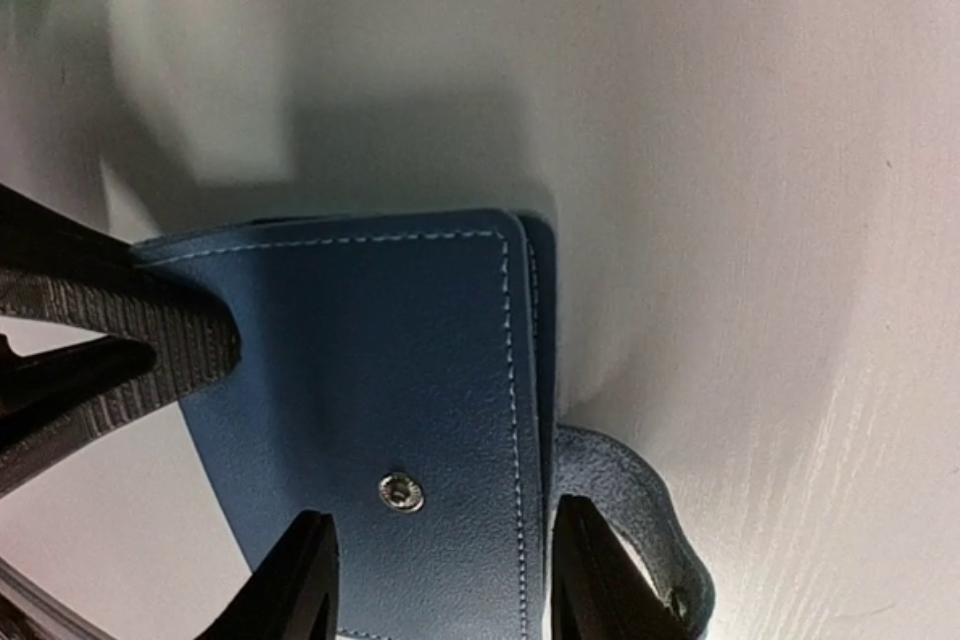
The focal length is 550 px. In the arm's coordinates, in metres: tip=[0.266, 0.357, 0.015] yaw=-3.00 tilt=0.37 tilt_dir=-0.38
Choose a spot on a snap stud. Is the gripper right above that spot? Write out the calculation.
Snap stud: at (400, 490)
Going straight down, the gripper lands at: (438, 519)
Offset right in the picture ≈ -0.007 m
Offset up in the picture ≈ 0.005 m
Picture right, in the arm's axes = (cos(yaw), sin(yaw)) = (cos(-3.00), sin(-3.00)) = (-0.990, -0.141)
Picture up, in the arm's axes = (-sin(yaw), cos(yaw)) = (0.141, -0.990)
Move = offset right · picture right + offset up · picture up = -0.007 · (-0.990, -0.141) + 0.005 · (0.141, -0.990) = (0.008, -0.004) m
Goal = tip + move = (0.266, 0.357) + (0.008, -0.004) = (0.274, 0.353) m
Length of the move = √(0.008² + (-0.004)²) = 0.009 m
Lined up (within 0.02 m)? 0.009 < 0.02, so yes
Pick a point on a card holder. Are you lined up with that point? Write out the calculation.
Card holder: at (364, 350)
Going straight down, the gripper lands at: (438, 519)
Offset right in the picture ≈ -0.013 m
Offset up in the picture ≈ 0.034 m
Picture right, in the arm's axes = (cos(yaw), sin(yaw)) = (cos(-3.00), sin(-3.00)) = (-0.990, -0.141)
Picture up, in the arm's axes = (-sin(yaw), cos(yaw)) = (0.141, -0.990)
Move = offset right · picture right + offset up · picture up = -0.013 · (-0.990, -0.141) + 0.034 · (0.141, -0.990) = (0.018, -0.032) m
Goal = tip + move = (0.266, 0.357) + (0.018, -0.032) = (0.284, 0.325) m
Length of the move = √(0.018² + (-0.032)²) = 0.037 m
Lined up (within 0.02 m)? 0.037 ≥ 0.02, so no
